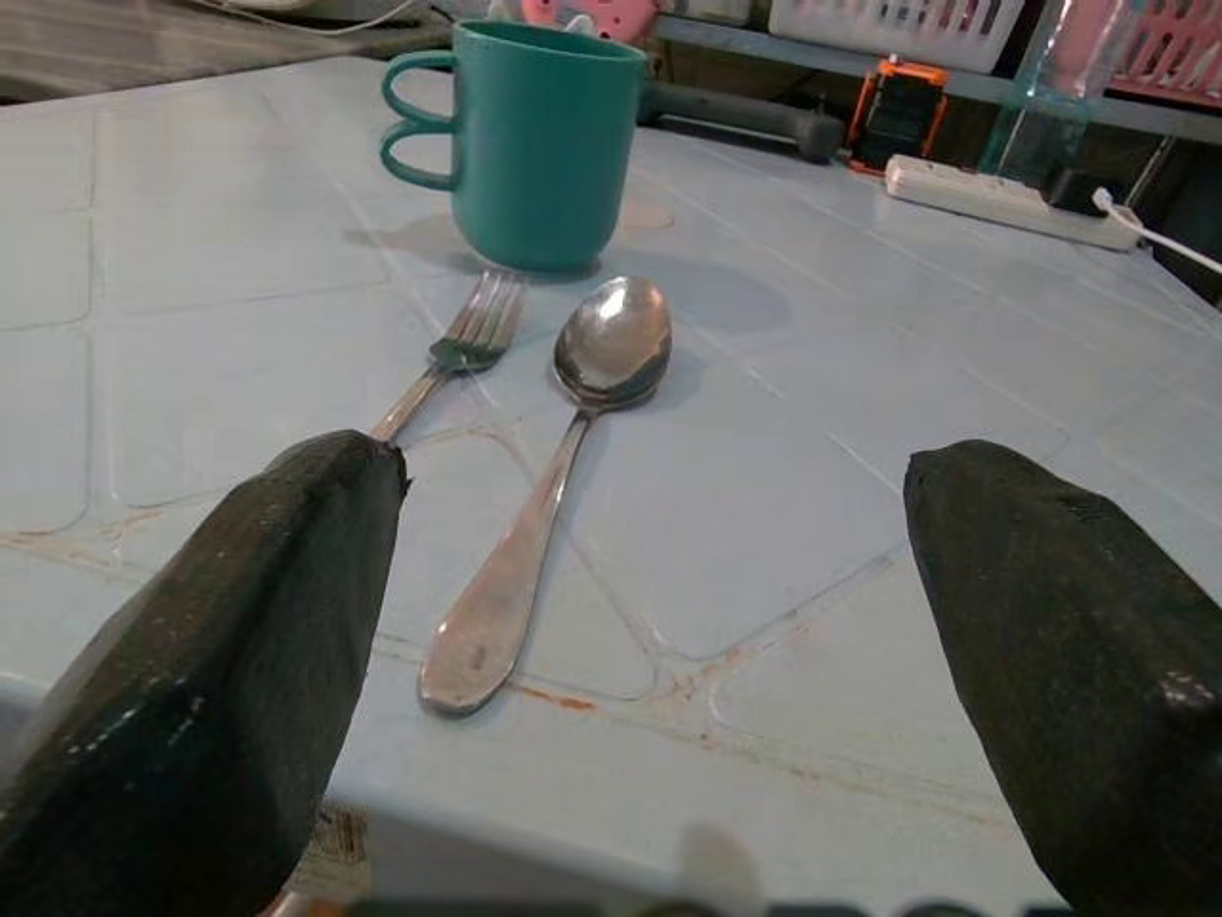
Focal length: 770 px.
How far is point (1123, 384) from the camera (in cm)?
34.8
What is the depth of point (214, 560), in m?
0.065
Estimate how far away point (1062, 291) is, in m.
0.460
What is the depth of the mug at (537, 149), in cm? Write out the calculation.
Actual size ≈ 9.6 cm
Endpoints: (398, 124), (627, 166)
Size in the image = √((627 − 398)² + (166 − 124)²) = 233 px
Depth = focal length × actual size / size in the image = 770 × 9.6 / 233 = 31.7 cm
